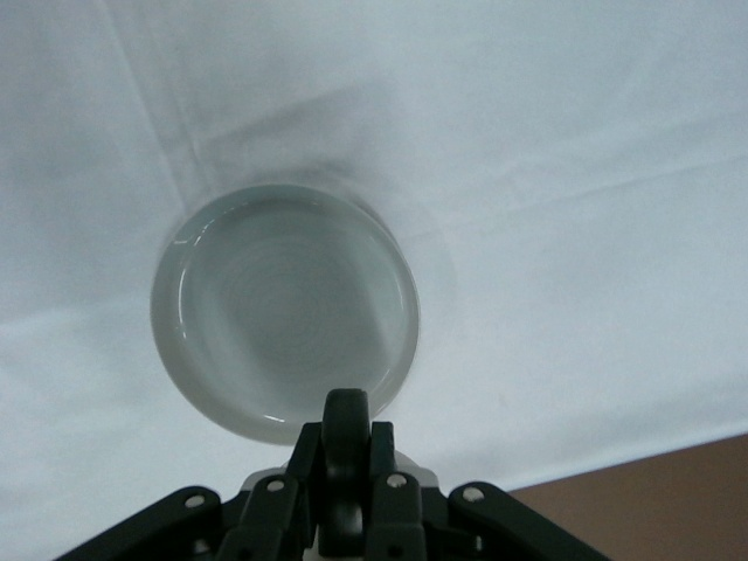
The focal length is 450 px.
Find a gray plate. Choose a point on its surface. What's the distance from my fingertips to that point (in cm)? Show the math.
Where the fingertips would meet: at (347, 447), depth ≈ 16.4 cm
Gray plate: at (281, 304), depth ≈ 31.3 cm
Ahead = object depth - fingertip depth = 31.3 - 16.4 = 14.9 cm
Right of the fingertips ≈ -5.6 cm
Down from the fingertips ≈ -4.4 cm
Total distance = √(ahead² + right² + down²) = √(14.9² + (-5.6)² + (-4.4)²) = 16.5 cm
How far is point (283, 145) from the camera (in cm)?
29.6
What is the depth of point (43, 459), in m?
0.353
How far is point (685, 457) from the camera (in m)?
0.326
